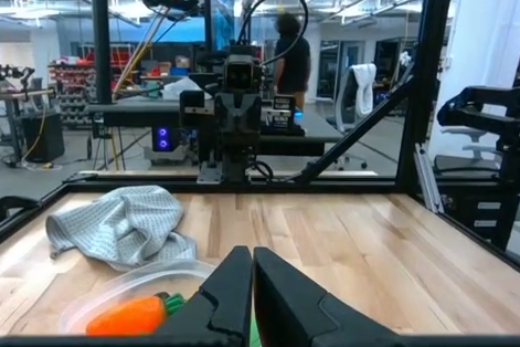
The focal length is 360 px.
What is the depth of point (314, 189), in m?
0.778
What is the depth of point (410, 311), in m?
0.401
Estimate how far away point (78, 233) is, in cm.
56.3
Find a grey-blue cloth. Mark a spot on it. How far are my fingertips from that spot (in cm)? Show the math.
Where the fingertips would meet: pixel (251, 261), depth ≈ 11.0 cm
Grey-blue cloth: pixel (120, 228), depth ≈ 54.9 cm
Ahead = object depth − fingertip depth = 54.9 − 11.0 = 43.9 cm
Right of the fingertips ≈ -16.0 cm
Down from the fingertips ≈ 2.5 cm
Straight-line distance = √(ahead² + right² + down²) = √(43.9² + (-16.0)² + 2.5²) = 46.8 cm
